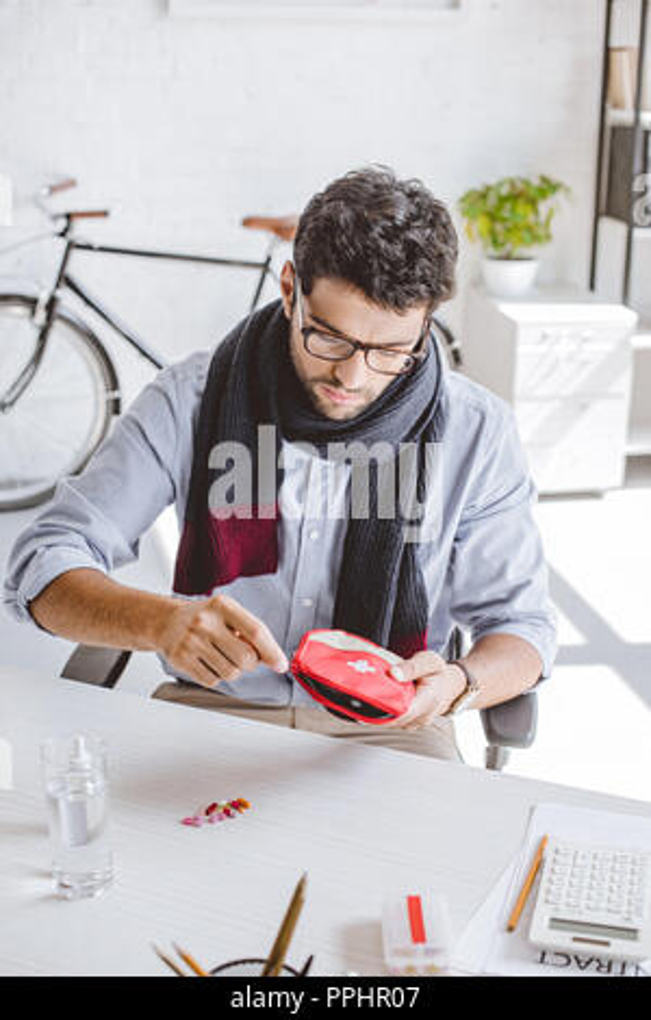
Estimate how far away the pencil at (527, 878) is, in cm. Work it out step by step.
Edge pixels: (547, 836), (508, 932)
Actual size parallel to the image plane ≈ 9.2 cm
Size in pixels = sqrt((547 - 508)^2 + (932 - 836)^2) = 104 px
Focal length ≈ 1310 px
Depth = focal length * actual size / size in pixels = 1310 * 9.2 / 104 = 115.9 cm
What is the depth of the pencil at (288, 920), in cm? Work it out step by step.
Edge pixels: (306, 876), (267, 976)
Actual size parallel to the image plane ≈ 8.3 cm
Size in pixels = sqrt((306 - 267)^2 + (976 - 876)^2) = 107 px
Depth = focal length * actual size / size in pixels = 1310 * 8.3 / 107 = 101.6 cm
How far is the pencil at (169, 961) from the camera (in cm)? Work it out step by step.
Edge pixels: (156, 944), (186, 977)
Actual size parallel to the image plane ≈ 3.5 cm
Size in pixels = sqrt((186 - 156)^2 + (977 - 944)^2) = 45 px
Depth = focal length * actual size / size in pixels = 1310 * 3.5 / 45 = 101.9 cm
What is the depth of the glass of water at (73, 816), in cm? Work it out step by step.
Edge pixels: (71, 736), (85, 897)
Actual size parallel to the image plane ≈ 14.6 cm
Size in pixels = sqrt((85 - 71)^2 + (897 - 736)^2) = 162 px
Depth = focal length * actual size / size in pixels = 1310 * 14.6 / 162 = 118.1 cm
